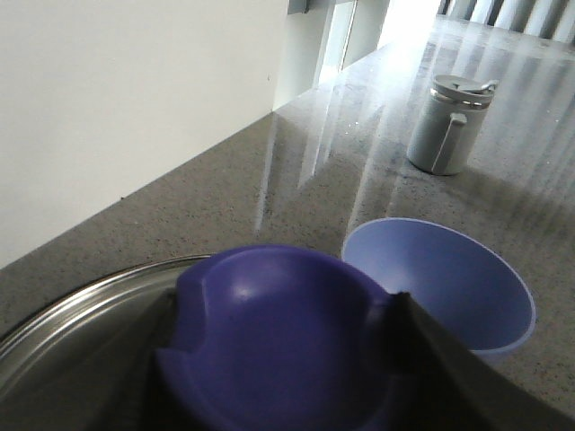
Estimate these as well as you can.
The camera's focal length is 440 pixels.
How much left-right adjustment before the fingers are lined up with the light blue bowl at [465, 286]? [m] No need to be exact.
Right by 0.17 metres.
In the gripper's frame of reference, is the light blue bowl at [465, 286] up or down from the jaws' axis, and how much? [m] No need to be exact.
Down by 0.15 metres.
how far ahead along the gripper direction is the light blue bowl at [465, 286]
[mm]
251 millimetres.
